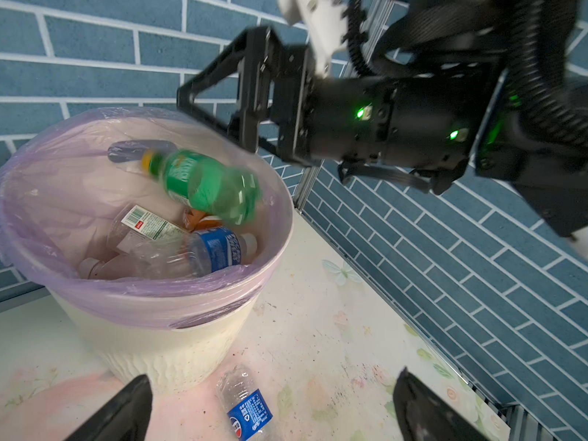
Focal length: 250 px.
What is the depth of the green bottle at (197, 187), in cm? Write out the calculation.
True size ≈ 5.6 cm
Opposite edges: (190, 206), (209, 157)
Size in the image = √((209 − 190)² + (206 − 157)²) = 53 px
Depth = focal length × true size ÷ size in the image = 250 × 5.6 ÷ 53 = 26.4 cm
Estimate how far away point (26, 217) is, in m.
0.198
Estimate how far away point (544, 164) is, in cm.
11.1
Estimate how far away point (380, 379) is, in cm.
51.3
